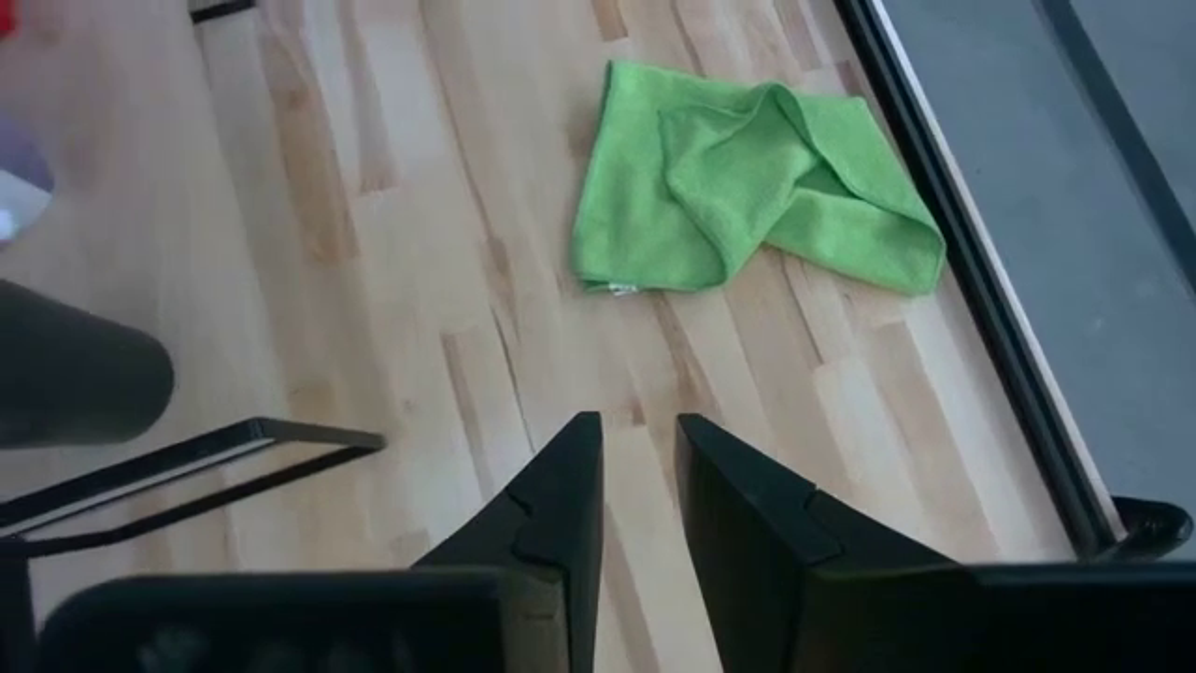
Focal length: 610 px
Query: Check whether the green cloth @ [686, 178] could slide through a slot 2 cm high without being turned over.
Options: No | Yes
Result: No
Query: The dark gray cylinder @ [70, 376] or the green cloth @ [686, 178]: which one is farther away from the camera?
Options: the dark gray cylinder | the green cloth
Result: the green cloth
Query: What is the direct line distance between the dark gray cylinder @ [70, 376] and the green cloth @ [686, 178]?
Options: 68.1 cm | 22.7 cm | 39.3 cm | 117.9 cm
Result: 39.3 cm
